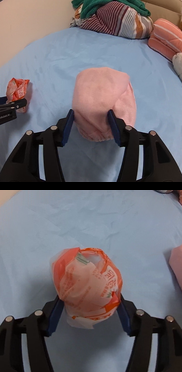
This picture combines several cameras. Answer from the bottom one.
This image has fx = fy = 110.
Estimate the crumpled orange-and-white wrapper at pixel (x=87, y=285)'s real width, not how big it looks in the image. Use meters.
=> around 0.065m
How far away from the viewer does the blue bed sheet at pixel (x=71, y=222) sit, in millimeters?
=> around 199mm
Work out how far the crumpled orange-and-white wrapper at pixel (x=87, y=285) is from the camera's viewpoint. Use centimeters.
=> around 8.8cm
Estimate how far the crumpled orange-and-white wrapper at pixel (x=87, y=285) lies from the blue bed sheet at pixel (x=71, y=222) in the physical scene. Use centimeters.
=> around 15.5cm
